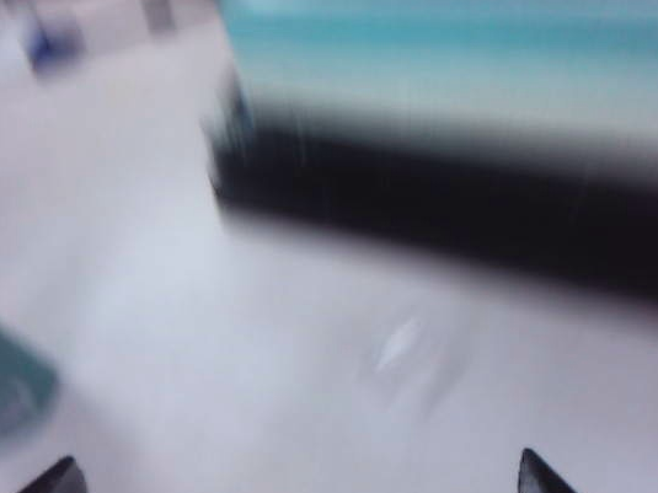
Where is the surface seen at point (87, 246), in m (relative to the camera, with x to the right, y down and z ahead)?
(-0.141, 0.000, 0.338)

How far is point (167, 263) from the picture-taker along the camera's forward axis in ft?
1.028

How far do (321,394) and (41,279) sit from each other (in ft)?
0.621

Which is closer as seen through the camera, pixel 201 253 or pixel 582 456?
pixel 582 456

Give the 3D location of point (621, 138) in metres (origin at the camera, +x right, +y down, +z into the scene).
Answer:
(0.109, -0.040, 0.204)

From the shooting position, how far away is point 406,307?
257 millimetres

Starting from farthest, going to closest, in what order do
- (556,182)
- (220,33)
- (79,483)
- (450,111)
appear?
(220,33) → (450,111) → (556,182) → (79,483)

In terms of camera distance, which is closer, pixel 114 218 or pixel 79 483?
pixel 79 483

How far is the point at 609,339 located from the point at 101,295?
25.4cm

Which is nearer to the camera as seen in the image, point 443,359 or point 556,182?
point 556,182

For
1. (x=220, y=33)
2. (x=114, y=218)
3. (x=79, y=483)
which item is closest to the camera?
(x=79, y=483)

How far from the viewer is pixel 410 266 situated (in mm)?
269

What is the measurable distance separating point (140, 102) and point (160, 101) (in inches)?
0.65

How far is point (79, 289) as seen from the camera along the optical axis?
32.0 centimetres

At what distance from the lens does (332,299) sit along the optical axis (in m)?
0.271

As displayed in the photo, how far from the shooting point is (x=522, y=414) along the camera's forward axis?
0.217 meters

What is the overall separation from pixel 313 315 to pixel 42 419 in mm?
138

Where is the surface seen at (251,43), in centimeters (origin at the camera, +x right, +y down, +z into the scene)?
(-3.5, -9.3, 25.9)

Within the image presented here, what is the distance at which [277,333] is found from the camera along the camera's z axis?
26.8cm

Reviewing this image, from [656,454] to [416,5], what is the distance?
0.620 ft

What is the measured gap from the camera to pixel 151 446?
0.252 m

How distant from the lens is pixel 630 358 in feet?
0.714

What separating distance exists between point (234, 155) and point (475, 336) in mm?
148
